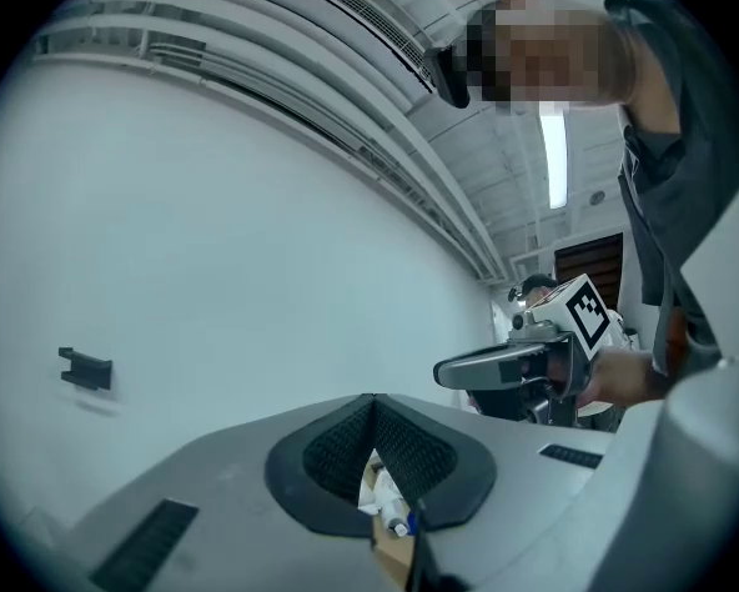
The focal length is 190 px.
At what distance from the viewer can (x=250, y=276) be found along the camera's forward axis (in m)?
0.677

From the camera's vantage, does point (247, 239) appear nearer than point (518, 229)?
Yes

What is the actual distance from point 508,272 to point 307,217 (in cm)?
337.4

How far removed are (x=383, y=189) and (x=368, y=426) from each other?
1.792 m

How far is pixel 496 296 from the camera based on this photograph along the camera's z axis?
12.504 feet

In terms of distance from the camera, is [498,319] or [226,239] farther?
[498,319]

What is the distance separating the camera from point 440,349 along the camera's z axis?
1550 mm

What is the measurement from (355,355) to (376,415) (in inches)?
34.64

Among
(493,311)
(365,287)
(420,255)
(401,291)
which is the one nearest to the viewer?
(365,287)

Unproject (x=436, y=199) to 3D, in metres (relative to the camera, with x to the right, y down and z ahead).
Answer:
(0.582, -0.850, 1.506)

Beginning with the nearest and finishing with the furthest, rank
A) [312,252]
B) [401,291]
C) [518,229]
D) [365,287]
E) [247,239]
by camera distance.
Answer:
[247,239] < [312,252] < [365,287] < [401,291] < [518,229]

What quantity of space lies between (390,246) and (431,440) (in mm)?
1394

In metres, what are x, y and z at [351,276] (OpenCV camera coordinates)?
(-0.101, -0.109, 1.050)

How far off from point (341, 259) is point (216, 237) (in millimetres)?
613

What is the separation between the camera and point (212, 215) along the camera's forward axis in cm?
60.2

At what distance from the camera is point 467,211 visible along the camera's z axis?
63.68 inches

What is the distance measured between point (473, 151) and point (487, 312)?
8.856ft

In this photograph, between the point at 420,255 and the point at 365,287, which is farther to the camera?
the point at 420,255

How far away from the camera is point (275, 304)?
28.56 inches

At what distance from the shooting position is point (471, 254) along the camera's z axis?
2.393 meters

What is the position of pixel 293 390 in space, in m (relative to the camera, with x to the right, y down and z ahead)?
(-0.308, 0.384, 0.687)

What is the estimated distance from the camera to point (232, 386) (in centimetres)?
54.0

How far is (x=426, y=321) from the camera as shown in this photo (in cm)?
149.4
